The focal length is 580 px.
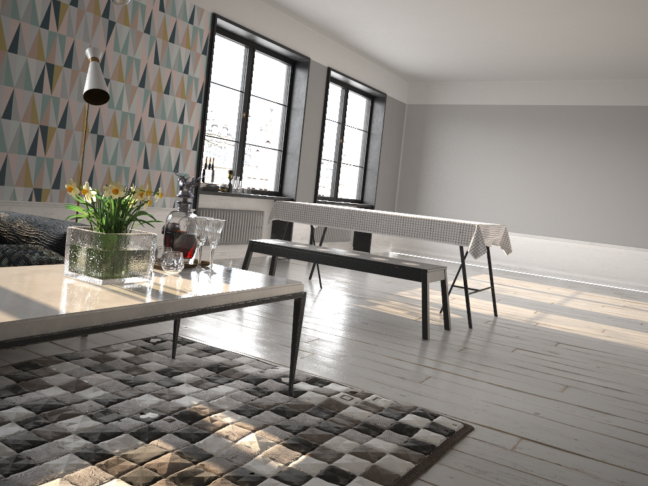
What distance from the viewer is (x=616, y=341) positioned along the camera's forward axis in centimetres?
448

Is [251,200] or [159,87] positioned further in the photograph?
[251,200]

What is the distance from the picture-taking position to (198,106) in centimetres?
582

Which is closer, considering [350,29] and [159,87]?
[159,87]

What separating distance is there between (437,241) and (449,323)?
0.63m

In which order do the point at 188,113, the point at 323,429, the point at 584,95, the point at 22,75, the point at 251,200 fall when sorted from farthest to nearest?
the point at 584,95
the point at 251,200
the point at 188,113
the point at 22,75
the point at 323,429

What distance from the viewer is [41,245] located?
3.02 metres

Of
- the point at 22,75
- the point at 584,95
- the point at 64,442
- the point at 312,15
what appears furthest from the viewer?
the point at 584,95

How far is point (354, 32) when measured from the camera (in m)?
7.26

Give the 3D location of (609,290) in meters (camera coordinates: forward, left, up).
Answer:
(7.90, -3.86, -0.64)

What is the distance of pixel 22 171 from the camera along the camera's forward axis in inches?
172

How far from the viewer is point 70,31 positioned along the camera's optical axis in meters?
4.51

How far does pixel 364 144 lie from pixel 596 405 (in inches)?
276

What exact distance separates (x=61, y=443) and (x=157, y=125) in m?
4.01

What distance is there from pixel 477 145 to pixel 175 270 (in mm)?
7967

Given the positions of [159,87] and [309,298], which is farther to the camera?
[159,87]

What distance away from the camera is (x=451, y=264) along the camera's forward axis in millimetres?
9174

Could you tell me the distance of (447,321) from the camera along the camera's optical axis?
13.9 feet

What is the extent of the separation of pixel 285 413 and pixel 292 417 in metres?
0.04

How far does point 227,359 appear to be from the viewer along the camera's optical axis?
9.58 ft

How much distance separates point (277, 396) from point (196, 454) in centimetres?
63

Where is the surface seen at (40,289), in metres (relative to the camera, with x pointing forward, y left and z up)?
(1.77, 0.86, -0.14)

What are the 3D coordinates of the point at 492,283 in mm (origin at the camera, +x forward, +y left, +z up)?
(4987, -1443, -341)
